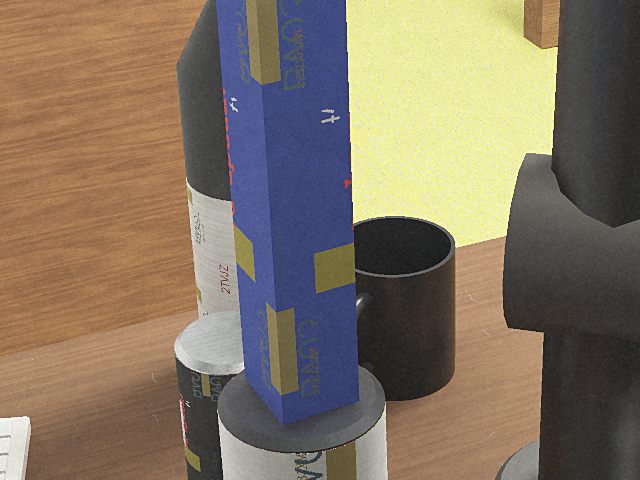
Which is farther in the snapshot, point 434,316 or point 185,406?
point 434,316

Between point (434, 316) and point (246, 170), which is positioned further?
point (434, 316)

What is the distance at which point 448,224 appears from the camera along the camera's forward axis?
2.968m

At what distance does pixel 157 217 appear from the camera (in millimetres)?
2414

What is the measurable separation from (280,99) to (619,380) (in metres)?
0.322

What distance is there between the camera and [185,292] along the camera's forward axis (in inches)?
98.30

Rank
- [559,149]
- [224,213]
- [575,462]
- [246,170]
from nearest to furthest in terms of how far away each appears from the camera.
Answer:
1. [246,170]
2. [559,149]
3. [575,462]
4. [224,213]

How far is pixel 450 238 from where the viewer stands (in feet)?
3.409

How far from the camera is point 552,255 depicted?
78.1 centimetres

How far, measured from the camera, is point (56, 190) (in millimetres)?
2327

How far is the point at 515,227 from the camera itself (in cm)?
78.8

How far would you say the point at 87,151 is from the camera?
2.318 meters

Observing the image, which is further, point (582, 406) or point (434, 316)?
point (434, 316)

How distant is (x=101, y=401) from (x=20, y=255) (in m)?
1.334

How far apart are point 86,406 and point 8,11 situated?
1.235 meters

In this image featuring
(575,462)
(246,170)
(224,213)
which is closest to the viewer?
(246,170)

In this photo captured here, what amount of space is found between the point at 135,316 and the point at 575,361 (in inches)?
67.66

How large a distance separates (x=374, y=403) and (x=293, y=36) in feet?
0.581

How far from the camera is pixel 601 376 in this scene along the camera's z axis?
0.816 m

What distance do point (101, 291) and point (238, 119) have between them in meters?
1.863

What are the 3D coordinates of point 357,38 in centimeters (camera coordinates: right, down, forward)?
(9.4, -50.4, 382.4)

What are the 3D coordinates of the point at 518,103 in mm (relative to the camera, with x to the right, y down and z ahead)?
(448, -308, 3446)

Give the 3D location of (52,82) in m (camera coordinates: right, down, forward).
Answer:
(-0.393, -0.232, 2.246)
